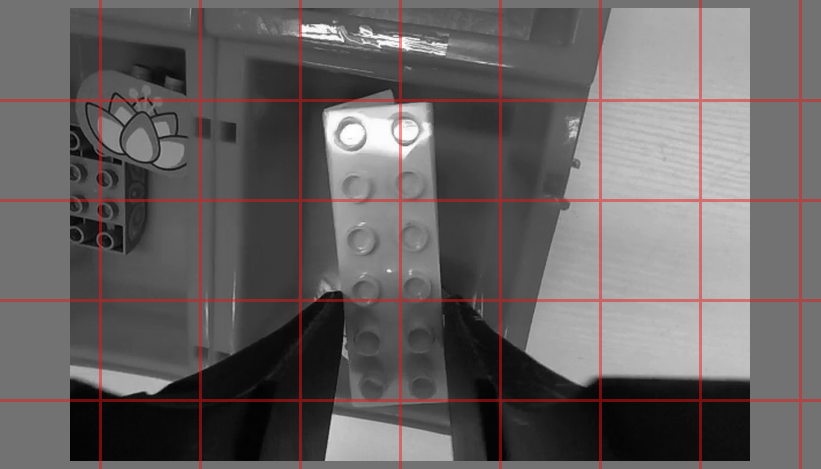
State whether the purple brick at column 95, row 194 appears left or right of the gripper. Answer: My answer: left.
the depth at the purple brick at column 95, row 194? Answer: 224 mm.
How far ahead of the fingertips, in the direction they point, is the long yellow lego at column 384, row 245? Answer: 5 mm ahead.
